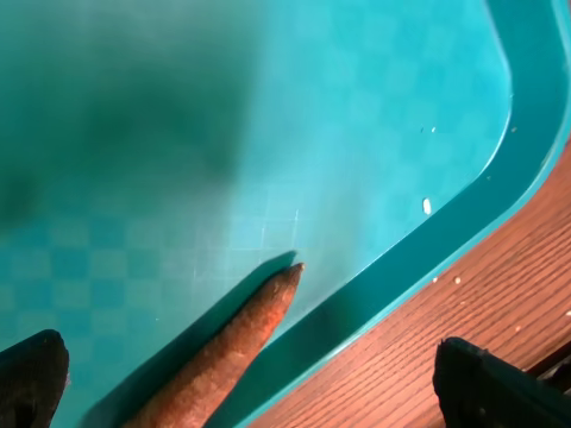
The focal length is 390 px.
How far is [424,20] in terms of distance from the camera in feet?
0.45

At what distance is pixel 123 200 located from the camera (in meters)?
0.13

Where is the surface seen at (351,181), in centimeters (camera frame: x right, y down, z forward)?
(2.5, -1.3, 15.1)

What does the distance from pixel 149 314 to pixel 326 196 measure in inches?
3.22

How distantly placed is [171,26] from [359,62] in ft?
0.21

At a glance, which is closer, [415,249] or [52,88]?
[52,88]

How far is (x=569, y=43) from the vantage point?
0.14 meters

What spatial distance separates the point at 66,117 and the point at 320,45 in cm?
8.4

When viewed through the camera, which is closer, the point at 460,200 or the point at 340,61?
the point at 340,61

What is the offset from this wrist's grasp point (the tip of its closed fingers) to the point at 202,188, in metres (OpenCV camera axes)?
(-0.020, -0.043, 0.039)

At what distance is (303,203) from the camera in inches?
5.84

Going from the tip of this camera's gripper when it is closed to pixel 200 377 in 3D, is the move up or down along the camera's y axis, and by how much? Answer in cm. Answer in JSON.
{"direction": "down", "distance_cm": 2.8}

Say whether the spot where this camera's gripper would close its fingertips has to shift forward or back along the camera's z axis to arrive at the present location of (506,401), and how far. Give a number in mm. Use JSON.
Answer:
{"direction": "back", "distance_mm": 21}

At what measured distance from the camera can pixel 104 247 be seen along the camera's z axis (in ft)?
0.43

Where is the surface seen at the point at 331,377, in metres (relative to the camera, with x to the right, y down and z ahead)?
(0.022, 0.081, 0.193)

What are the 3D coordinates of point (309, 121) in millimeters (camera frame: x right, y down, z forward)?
(8, -32, 138)

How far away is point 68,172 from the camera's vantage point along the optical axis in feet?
0.39

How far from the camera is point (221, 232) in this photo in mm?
142

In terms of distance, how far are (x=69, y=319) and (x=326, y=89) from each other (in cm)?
12.4

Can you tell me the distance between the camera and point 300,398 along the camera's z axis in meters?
0.19

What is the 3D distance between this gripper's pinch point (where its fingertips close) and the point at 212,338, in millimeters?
62

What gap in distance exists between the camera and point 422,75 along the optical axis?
0.14 meters

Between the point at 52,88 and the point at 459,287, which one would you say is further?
the point at 459,287

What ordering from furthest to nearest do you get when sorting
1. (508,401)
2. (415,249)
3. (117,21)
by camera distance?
(415,249)
(117,21)
(508,401)

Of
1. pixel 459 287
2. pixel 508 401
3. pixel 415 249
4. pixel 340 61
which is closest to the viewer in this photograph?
pixel 508 401

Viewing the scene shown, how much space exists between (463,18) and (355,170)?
0.07m

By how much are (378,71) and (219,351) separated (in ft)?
0.39
